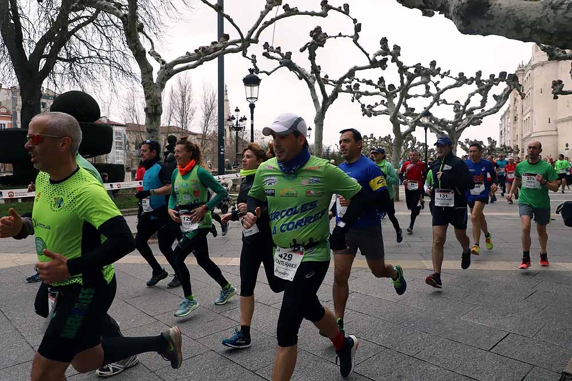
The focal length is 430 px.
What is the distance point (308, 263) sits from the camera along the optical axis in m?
2.74

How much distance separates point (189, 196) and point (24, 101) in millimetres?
16659

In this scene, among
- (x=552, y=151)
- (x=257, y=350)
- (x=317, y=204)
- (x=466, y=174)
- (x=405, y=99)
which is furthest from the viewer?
(x=552, y=151)

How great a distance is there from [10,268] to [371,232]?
592cm

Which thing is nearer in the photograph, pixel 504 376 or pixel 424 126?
pixel 504 376

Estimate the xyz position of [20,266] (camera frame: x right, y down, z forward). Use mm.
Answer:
(-4315, 1229, 6941)

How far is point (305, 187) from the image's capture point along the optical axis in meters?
2.81

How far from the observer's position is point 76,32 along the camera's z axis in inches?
656

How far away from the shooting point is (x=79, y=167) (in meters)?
2.42

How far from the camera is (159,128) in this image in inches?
461

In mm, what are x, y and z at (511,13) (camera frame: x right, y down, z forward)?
(2009, -1573, 3797)

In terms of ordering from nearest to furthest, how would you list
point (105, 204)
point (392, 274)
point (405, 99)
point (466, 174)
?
point (105, 204)
point (392, 274)
point (466, 174)
point (405, 99)

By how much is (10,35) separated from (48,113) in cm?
1670

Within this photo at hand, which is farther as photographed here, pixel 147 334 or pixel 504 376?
pixel 147 334

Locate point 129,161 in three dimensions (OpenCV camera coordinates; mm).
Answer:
(-23980, -4472, 65375)

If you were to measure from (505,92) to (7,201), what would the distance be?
2734cm

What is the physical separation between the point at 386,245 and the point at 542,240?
2785mm

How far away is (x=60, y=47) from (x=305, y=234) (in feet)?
55.8

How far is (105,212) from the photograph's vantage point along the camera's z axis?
219cm

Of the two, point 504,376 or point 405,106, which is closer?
point 504,376

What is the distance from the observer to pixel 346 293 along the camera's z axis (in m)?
3.79

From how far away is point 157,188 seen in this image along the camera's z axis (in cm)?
562

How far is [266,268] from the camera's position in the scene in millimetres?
4059
